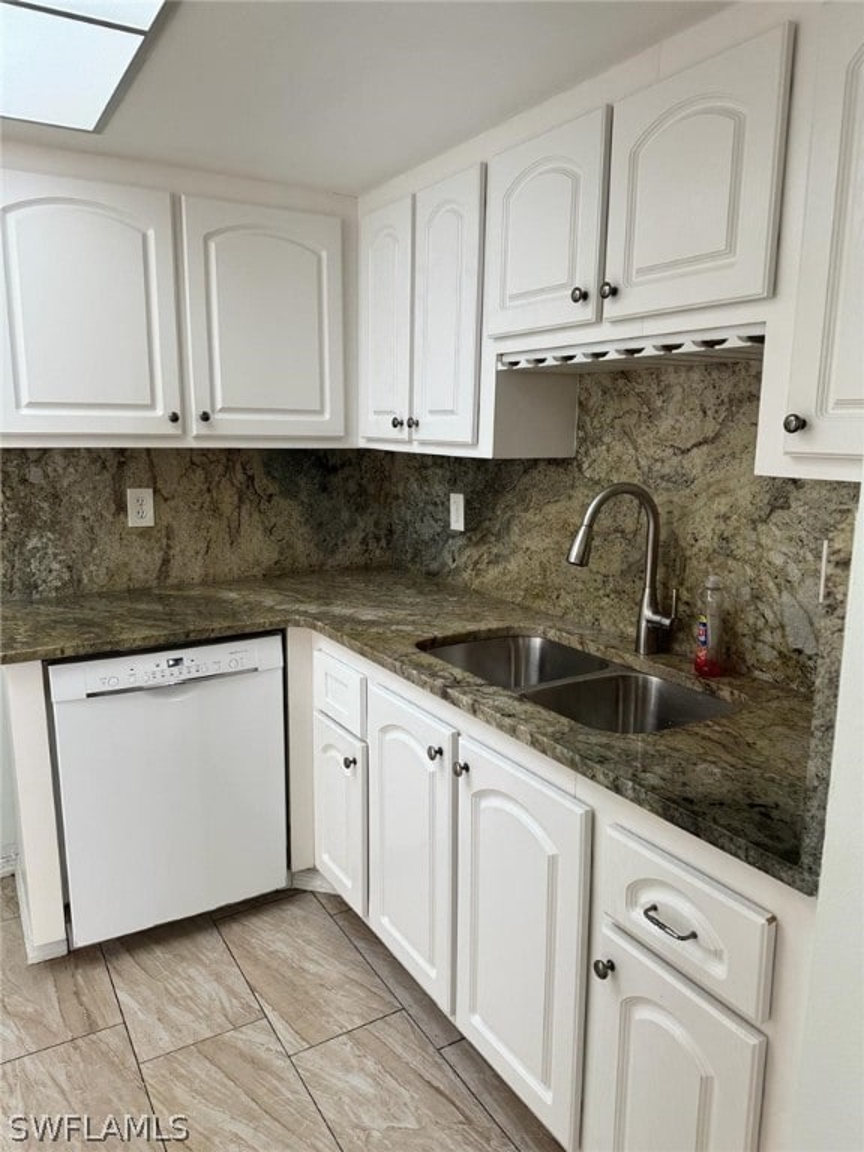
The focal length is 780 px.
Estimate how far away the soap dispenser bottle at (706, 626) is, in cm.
166.9
